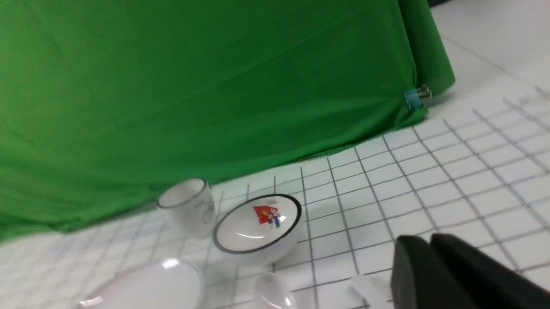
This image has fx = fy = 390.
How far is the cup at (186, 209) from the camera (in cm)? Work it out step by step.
Real span ≈ 8.5 cm
Endpoints: (180, 182), (193, 237)
Span in the image = sqrt((193 - 180)^2 + (237 - 182)^2) = 57 px
Depth = focal length * real span / span in the image = 390 * 8.5 / 57 = 58.2 cm
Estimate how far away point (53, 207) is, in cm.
76.4
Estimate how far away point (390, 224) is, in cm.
47.2
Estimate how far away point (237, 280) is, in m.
0.473
